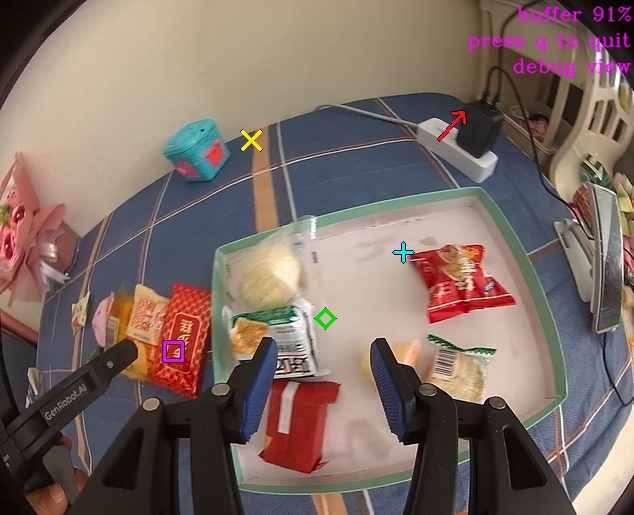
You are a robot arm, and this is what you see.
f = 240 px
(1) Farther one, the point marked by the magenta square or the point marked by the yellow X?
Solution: The point marked by the yellow X.
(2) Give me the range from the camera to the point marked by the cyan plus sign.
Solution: Around 8.8 inches.
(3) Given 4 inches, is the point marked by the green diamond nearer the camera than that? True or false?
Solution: False.
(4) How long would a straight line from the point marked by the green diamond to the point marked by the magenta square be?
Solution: Around 6.2 inches.
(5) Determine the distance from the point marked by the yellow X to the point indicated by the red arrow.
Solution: Around 13.4 inches.
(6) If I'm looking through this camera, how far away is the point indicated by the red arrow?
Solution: Around 7.7 inches.
